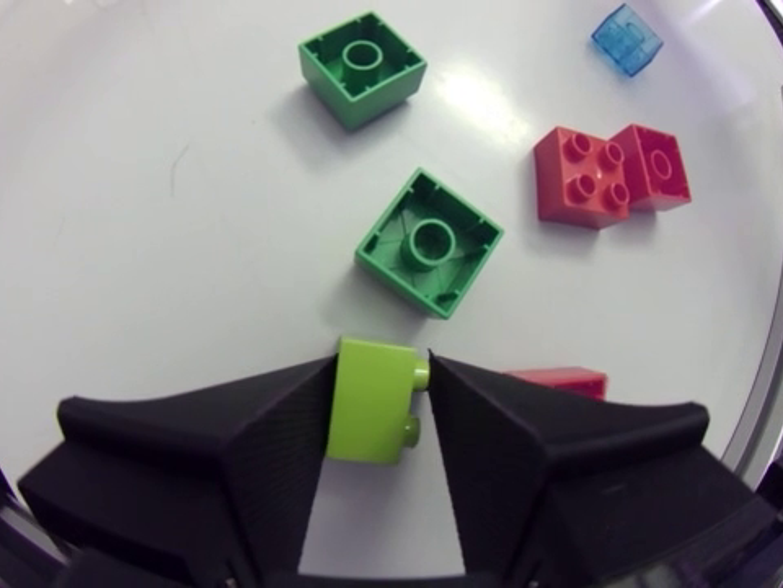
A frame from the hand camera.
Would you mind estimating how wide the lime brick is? 2.0 centimeters.
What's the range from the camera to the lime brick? 9.2 centimeters.
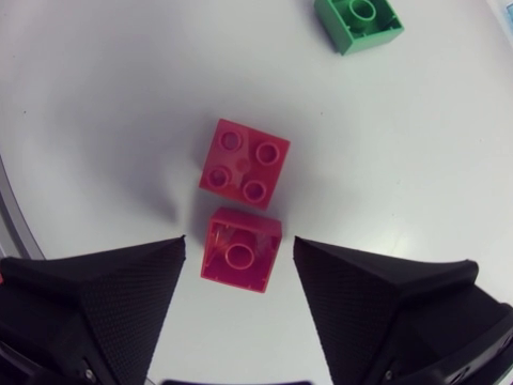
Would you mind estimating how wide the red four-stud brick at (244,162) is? 3.1 centimeters.
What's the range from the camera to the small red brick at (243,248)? 11.0 centimeters.
